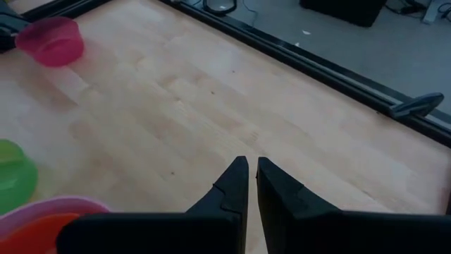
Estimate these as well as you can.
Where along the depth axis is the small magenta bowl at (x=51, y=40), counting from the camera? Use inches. approximately 19.5 in
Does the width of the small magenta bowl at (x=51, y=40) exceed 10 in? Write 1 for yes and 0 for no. 0
